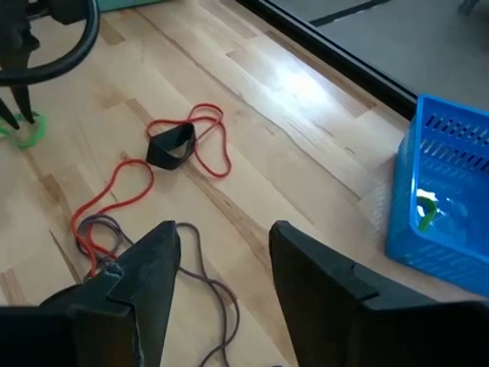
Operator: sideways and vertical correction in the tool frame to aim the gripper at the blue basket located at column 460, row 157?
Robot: The in-plane displacement from the gripper axis to the blue basket located at column 460, row 157 amounts to 233 mm to the right and 32 mm down.
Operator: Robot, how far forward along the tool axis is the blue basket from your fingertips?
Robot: Measured along the approach axis, the fingertips are short of the blue basket by 197 mm.
